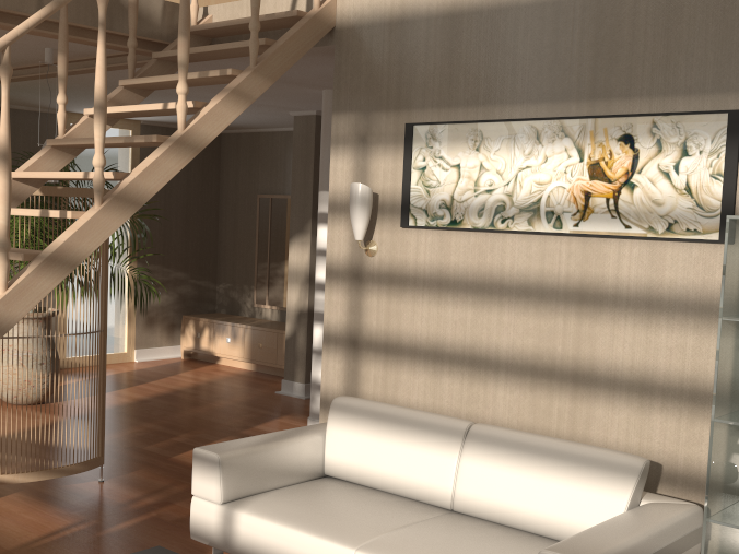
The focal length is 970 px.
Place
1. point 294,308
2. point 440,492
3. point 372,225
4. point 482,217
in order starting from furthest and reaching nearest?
1. point 294,308
2. point 372,225
3. point 482,217
4. point 440,492

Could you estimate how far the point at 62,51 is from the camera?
4731 mm

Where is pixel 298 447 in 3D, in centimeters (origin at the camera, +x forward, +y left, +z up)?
(419, 31, -74)

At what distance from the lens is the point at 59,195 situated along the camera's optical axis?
494 centimetres

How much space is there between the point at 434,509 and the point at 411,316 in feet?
3.44

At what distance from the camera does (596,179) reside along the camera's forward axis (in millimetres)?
3991

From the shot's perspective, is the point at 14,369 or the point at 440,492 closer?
the point at 440,492

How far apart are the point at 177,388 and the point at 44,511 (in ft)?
11.6

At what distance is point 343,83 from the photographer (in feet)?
15.9

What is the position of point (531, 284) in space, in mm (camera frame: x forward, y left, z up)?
(4201, -694, -34)

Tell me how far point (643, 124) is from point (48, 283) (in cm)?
240

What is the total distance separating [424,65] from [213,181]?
6064 mm

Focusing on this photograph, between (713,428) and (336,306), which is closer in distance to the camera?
(713,428)

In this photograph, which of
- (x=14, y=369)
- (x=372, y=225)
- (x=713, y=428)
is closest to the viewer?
(x=713, y=428)

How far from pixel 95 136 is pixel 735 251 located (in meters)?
2.42

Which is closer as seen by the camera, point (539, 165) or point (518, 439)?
point (518, 439)

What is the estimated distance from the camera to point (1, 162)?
353 centimetres

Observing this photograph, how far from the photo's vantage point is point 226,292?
10.3m

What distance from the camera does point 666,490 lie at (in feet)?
12.6

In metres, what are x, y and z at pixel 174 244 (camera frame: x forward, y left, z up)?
(9.93, 2.02, 0.34)

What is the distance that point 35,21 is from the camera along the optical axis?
11.8ft

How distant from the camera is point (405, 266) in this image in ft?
15.2

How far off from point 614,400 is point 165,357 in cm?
669
